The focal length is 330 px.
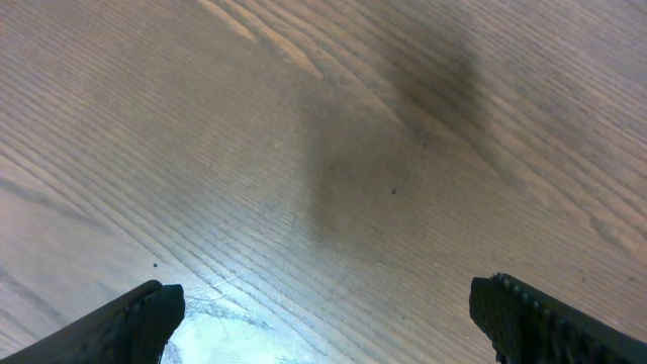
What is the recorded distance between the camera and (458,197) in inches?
9.96

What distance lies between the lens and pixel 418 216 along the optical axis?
249 millimetres

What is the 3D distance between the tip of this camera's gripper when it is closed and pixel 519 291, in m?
0.051

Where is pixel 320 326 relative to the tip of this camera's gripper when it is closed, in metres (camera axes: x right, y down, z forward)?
(-0.003, 0.070, 0.141)

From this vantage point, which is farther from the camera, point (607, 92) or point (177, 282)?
point (607, 92)

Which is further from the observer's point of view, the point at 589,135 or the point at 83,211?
the point at 589,135

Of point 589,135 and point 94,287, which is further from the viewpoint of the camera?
point 589,135

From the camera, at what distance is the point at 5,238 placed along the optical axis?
0.762ft

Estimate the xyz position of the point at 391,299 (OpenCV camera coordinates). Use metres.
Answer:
(0.048, 0.086, 0.241)

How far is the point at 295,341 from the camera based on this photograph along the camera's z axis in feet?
0.768

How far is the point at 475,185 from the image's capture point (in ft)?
0.836

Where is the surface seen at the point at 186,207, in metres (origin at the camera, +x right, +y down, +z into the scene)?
(-0.103, 0.019, 0.241)

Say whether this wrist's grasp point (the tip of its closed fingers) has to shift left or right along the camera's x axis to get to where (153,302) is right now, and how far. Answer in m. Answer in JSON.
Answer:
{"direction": "left", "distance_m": 0.046}

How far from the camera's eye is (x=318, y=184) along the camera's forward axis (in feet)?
0.815

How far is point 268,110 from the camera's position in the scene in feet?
0.831

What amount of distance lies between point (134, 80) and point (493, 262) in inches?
12.12

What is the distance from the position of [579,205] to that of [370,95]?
0.187 m

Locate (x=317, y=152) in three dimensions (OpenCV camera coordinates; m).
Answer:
(-0.006, -0.023, 0.251)

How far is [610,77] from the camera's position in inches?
10.70

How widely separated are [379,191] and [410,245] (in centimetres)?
4.6

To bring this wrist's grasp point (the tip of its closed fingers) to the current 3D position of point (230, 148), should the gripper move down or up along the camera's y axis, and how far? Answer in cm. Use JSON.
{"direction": "up", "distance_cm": 6.0}

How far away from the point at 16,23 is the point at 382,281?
0.341m

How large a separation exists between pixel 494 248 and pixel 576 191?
8.3 centimetres

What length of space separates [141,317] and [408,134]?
219 mm

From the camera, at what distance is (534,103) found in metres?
0.266
